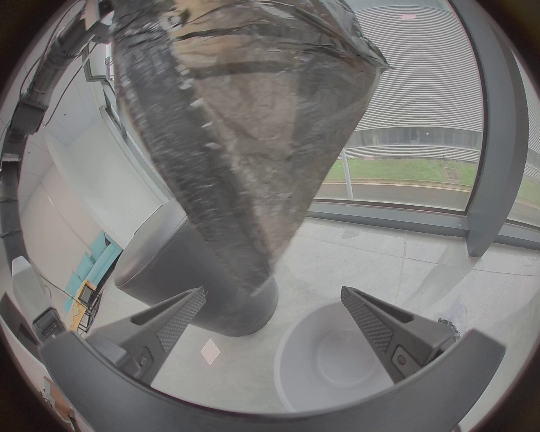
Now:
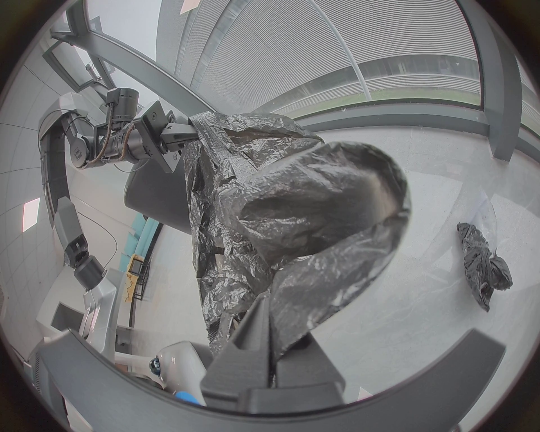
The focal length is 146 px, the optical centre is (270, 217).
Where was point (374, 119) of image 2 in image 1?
[375, 221]
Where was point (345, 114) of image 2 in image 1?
[348, 211]
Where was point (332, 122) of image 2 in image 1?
[336, 215]
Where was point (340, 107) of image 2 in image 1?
[343, 201]
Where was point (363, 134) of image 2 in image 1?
[363, 233]
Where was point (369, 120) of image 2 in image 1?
[370, 221]
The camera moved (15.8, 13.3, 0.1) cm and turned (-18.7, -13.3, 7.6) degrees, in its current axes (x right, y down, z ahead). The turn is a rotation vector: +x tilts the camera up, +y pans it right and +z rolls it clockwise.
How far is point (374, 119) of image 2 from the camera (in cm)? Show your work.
Same point in image 1: (375, 221)
Lens distortion: too large to triangulate
Depth by eye ≈ 36.3 cm
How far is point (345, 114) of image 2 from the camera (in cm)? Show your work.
Same point in image 1: (348, 211)
Lens distortion: too large to triangulate
Depth by eye ≈ 44.0 cm
